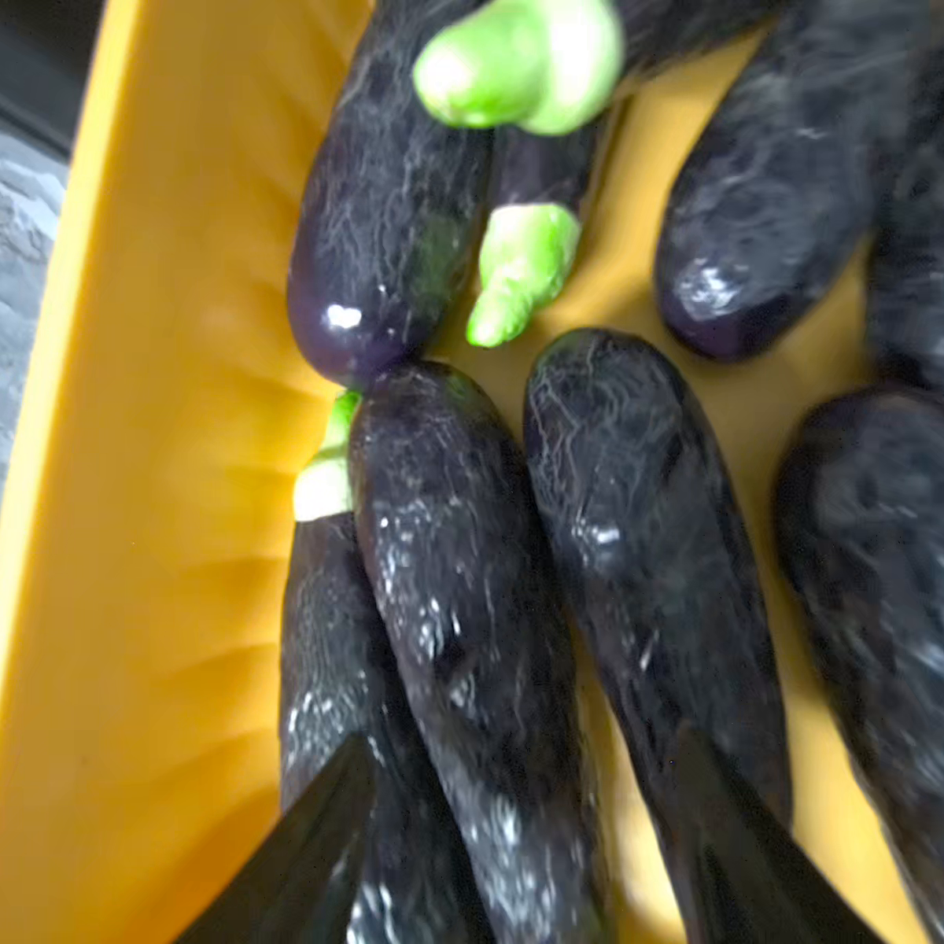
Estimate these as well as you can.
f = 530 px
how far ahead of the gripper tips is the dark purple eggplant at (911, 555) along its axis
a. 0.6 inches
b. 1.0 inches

a

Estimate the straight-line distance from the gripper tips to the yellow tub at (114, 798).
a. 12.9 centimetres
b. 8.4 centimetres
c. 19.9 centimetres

b

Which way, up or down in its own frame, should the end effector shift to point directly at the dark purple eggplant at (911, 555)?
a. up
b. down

a

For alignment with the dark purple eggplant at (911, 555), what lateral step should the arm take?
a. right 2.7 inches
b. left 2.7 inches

a

